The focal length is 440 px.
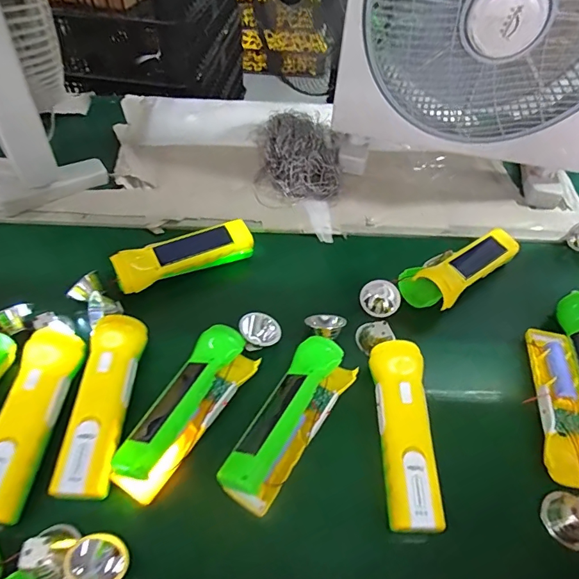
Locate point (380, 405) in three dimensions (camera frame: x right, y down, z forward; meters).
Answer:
(0.086, 0.110, 0.412)

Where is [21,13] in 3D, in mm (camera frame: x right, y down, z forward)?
(-281, -289, 456)

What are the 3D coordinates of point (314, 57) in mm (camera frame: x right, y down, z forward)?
(132, -1213, 2284)

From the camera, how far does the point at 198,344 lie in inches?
17.43

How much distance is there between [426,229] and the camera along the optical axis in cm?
60.7

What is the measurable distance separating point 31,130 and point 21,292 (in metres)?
0.271

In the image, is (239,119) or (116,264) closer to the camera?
(116,264)

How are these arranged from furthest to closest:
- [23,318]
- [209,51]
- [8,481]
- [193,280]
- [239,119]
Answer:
[209,51], [239,119], [193,280], [23,318], [8,481]

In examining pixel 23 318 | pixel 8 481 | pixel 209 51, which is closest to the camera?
pixel 8 481

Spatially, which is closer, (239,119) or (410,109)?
(410,109)

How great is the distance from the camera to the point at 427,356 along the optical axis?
1.565ft

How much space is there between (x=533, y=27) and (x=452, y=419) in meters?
0.445

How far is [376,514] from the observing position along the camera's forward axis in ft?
1.252

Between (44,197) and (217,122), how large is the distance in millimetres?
296

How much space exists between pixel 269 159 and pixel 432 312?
0.329m

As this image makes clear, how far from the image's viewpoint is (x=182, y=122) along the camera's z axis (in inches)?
27.99

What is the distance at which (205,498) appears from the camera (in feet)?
1.289

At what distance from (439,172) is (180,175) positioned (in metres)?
0.396

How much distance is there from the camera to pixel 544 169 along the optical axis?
0.637 metres

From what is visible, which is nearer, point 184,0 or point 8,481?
point 8,481

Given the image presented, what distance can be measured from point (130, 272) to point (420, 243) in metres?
0.370

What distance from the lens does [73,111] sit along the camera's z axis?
0.727 metres

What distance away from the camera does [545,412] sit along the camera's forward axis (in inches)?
16.47
